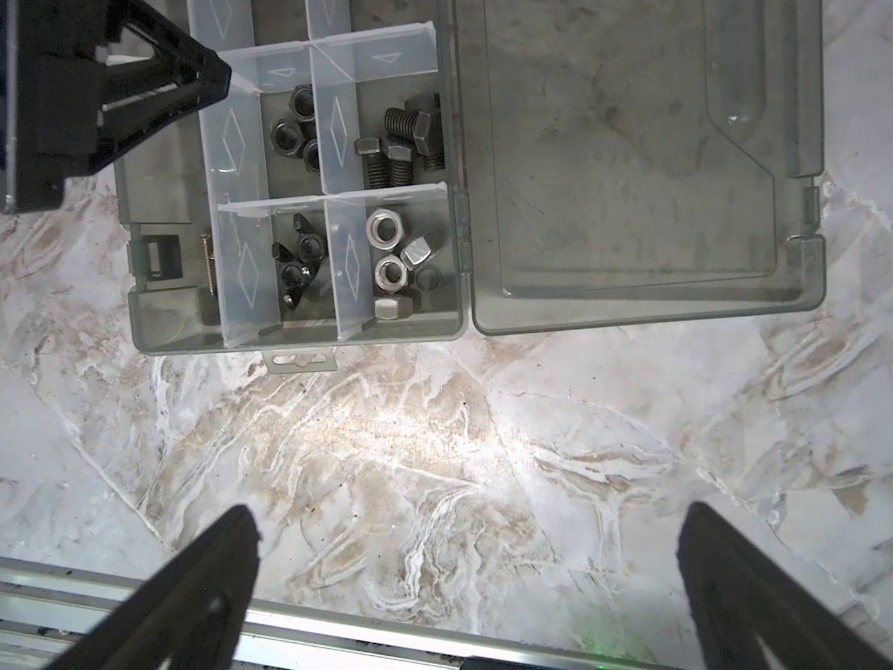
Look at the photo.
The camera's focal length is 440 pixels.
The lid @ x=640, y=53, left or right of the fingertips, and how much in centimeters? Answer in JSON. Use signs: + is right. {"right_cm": 10}
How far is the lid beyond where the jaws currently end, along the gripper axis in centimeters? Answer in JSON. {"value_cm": 22}
